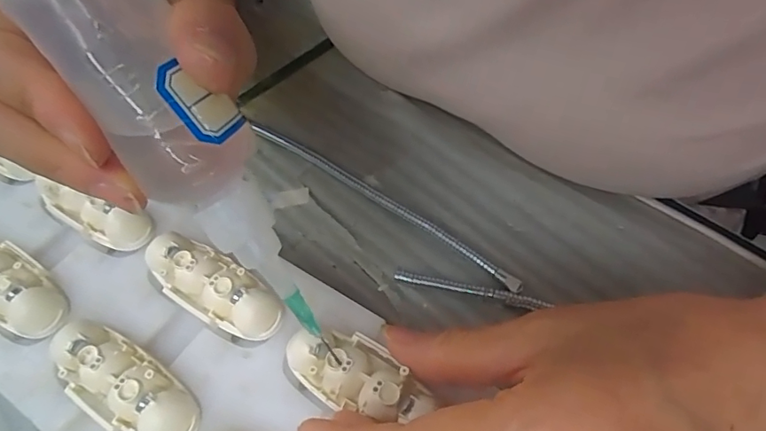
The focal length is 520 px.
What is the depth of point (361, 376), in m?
0.171
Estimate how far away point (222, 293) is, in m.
0.196
